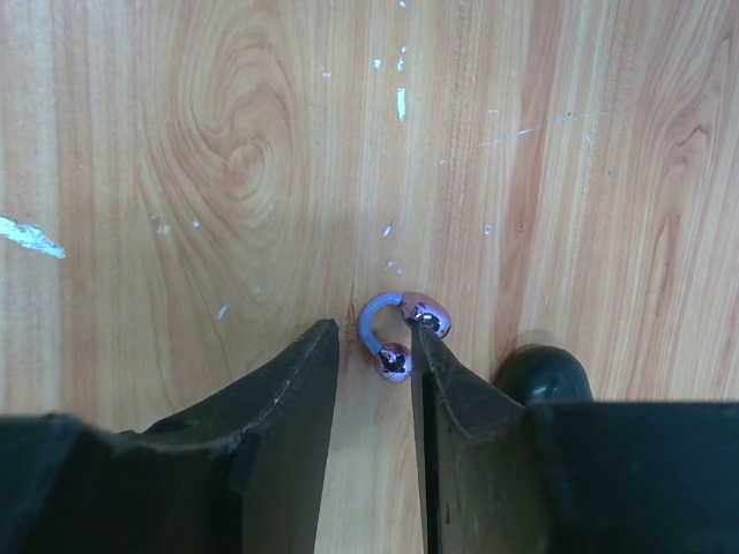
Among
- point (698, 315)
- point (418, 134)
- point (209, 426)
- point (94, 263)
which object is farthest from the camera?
point (698, 315)

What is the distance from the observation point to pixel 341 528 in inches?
6.86

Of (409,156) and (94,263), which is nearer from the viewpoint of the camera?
(94,263)

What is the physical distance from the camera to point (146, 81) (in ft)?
0.38

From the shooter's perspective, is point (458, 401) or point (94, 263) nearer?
point (458, 401)

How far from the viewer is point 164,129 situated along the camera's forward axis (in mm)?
120

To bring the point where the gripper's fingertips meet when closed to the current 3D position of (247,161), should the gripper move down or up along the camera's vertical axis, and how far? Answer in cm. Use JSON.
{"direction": "up", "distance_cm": 4.7}

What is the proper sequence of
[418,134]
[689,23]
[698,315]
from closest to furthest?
1. [418,134]
2. [689,23]
3. [698,315]

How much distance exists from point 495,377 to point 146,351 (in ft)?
0.41

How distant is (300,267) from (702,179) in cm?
19.9

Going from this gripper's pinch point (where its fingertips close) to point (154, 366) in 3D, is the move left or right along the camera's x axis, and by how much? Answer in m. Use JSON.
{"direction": "left", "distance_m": 0.057}

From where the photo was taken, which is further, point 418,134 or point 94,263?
point 418,134

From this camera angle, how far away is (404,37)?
14.2 centimetres

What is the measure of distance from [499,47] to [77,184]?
128 mm

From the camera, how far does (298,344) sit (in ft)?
0.41

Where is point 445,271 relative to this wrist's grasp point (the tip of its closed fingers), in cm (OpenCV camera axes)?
(2.5, -1.9, 1.9)

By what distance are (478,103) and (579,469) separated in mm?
147

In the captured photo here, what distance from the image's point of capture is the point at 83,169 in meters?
0.12

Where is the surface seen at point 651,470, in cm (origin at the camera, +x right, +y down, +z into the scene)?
(1.8, 1.2, 3.0)

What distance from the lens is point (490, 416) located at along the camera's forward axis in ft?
0.26

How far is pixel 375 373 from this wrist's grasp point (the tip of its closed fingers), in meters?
0.02

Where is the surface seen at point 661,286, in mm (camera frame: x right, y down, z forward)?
(139, 5, 230)

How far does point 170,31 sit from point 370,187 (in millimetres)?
64

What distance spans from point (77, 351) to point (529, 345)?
0.506 feet

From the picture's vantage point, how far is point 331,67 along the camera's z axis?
0.441ft

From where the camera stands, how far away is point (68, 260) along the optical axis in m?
0.12

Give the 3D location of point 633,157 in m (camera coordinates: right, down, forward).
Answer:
(0.109, -0.049, 0.199)
